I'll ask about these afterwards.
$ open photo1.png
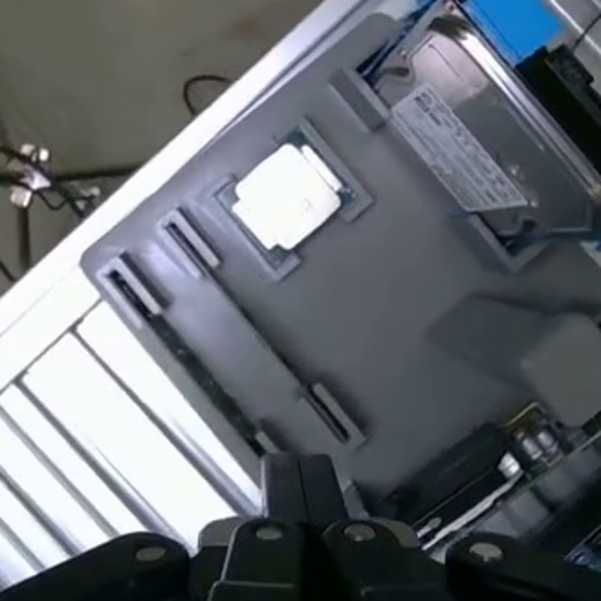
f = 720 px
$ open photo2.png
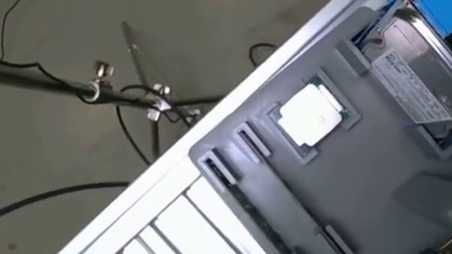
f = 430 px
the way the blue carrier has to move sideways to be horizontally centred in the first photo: left.
